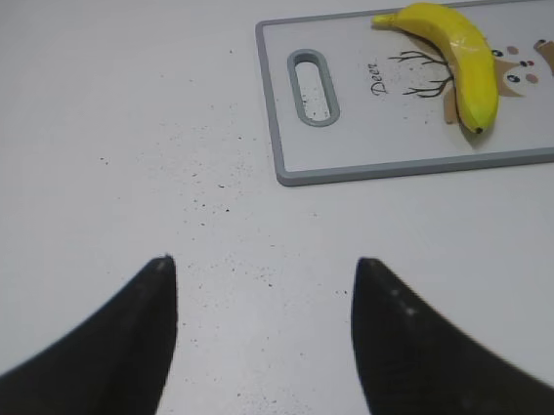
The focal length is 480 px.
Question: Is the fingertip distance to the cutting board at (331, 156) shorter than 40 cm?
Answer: yes

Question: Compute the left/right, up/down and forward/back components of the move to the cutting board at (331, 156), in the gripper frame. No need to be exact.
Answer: right 2 in, down 3 in, forward 12 in

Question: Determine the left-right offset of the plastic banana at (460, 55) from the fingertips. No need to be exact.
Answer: right 7 in

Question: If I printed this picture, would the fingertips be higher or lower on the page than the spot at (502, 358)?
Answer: higher

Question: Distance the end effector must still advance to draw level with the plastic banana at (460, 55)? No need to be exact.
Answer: 14 in

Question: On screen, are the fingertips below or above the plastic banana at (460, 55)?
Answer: below

